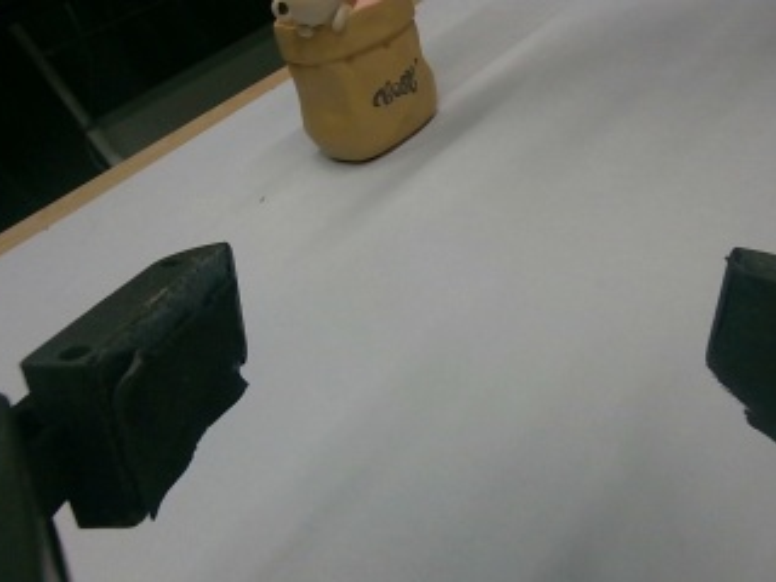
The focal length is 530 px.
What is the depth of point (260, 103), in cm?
43.4
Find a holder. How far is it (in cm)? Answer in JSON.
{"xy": [364, 90], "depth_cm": 28.3}
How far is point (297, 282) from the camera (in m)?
0.246
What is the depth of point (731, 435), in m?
0.146
